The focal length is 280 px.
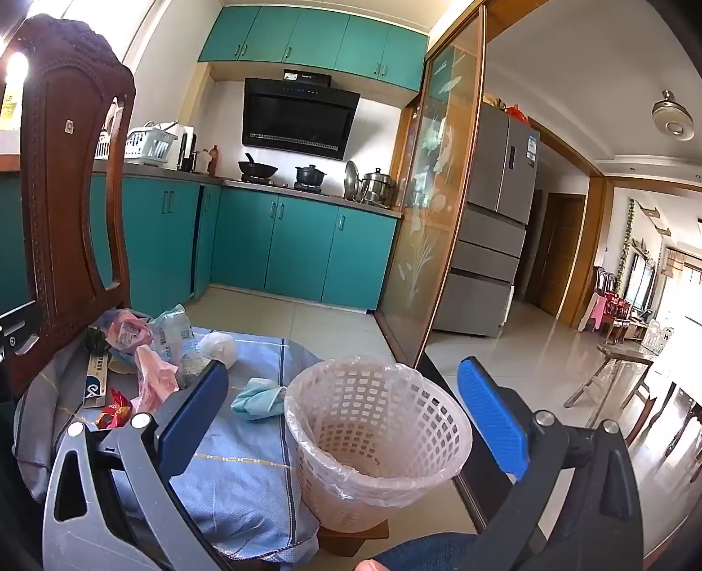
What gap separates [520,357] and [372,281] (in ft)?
4.459

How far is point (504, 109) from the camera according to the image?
1.718 m

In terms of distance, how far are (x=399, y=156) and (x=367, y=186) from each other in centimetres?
44.3

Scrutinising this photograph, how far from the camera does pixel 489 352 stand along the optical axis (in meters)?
1.882

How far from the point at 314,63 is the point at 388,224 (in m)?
1.398

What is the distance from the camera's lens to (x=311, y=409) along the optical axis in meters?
0.419

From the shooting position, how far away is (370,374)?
490 mm

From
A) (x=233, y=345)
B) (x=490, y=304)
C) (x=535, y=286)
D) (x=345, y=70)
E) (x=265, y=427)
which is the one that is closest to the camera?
(x=265, y=427)

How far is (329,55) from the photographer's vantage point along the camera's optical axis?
1.572m

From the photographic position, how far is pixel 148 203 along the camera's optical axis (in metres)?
0.854

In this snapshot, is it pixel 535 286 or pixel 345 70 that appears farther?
pixel 535 286

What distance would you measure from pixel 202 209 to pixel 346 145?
139.3 centimetres

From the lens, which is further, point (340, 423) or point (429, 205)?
point (429, 205)

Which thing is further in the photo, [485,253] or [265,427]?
[485,253]

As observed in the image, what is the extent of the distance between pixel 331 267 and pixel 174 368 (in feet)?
5.495

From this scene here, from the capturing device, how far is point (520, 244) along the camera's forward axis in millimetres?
1919

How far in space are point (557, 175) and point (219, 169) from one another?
5113 millimetres

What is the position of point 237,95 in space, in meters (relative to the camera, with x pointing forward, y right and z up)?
(1.923, -1.030, 1.734)

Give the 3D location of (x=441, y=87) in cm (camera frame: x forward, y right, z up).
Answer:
(142.4, 61.1, 131.8)

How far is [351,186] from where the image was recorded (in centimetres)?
194.6

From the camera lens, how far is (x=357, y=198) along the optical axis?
83.07 inches

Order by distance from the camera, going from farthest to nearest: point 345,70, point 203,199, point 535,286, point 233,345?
1. point 535,286
2. point 345,70
3. point 203,199
4. point 233,345

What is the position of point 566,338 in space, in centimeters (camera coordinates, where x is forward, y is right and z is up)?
(260.7, 267.2, -66.3)
